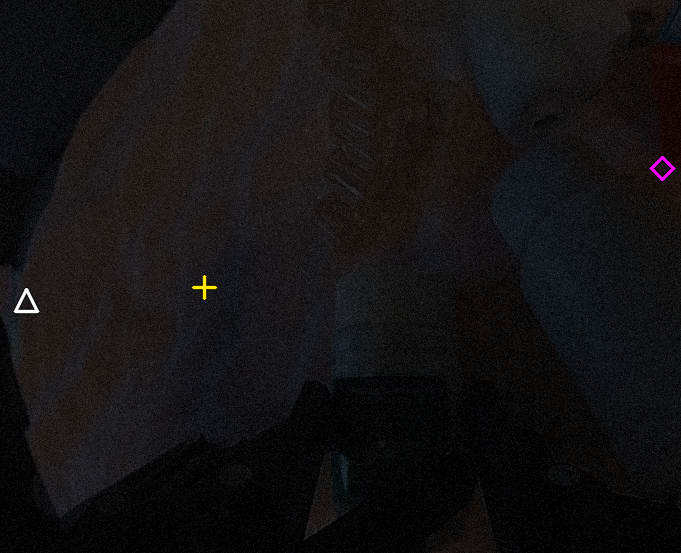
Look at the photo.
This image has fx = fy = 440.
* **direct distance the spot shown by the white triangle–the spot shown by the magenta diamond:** 19 in
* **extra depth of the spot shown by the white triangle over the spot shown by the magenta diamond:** 10 in
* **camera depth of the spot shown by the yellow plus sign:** 9 in
